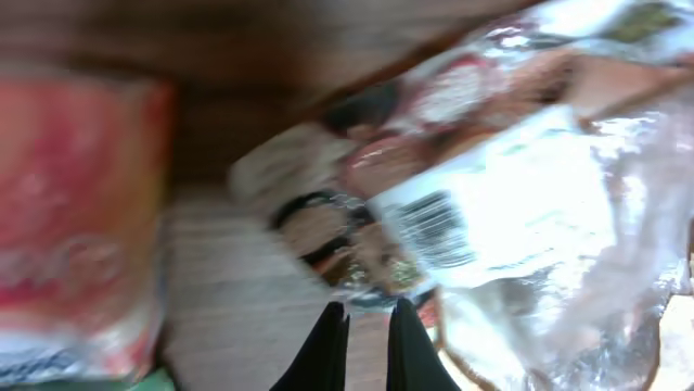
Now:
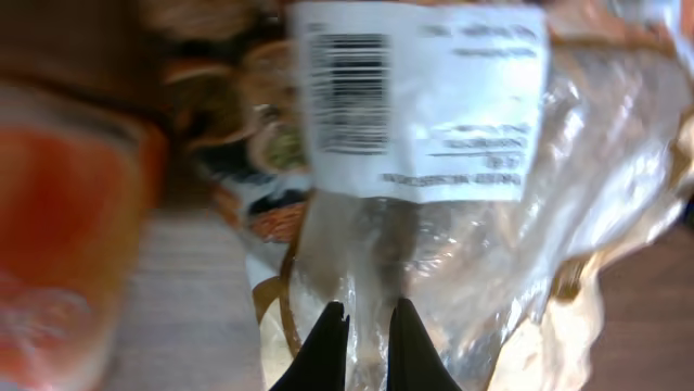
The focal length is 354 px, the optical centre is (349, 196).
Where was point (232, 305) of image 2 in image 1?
[273, 261]
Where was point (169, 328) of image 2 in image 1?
[219, 288]
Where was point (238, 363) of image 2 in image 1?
[290, 320]
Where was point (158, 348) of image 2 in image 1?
[213, 308]
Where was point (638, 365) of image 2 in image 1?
out of view
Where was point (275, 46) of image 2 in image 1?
moved
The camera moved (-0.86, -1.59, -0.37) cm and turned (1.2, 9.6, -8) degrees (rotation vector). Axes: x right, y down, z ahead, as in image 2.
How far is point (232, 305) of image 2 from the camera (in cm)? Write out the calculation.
Same point in image 1: (273, 261)
Lens distortion: small
Corrected for the turn = (273, 261) rotated by (-1.2, -9.6, 8) degrees = (198, 256)
Disparity in y = 256 − 305 = -49 px
Pixels from centre = 256 − 196 = 60 px
Depth = (focal length × move down − pixels from centre × move ahead) / disparity = (354 × (-1.59) − 60 × (-0.37)) / (-49) = (-562.86 − (-22.2)) / (-49) = -540.66 / (-49) = 11.0 cm
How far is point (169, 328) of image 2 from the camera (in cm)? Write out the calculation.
Same point in image 1: (219, 288)
Lens distortion: small
Corrected for the turn = (219, 288) rotated by (-1.2, -9.6, 8) degrees = (132, 279)
Disparity in y = 279 − 328 = -49 px
Pixels from centre = 279 − 196 = 83 px
Depth = (focal length × move down − pixels from centre × move ahead) / disparity = (354 × (-1.59) − 83 × (-0.37)) / (-49) = (-562.86 − (-30.71)) / (-49) = -532.15 / (-49) = 10.9 cm
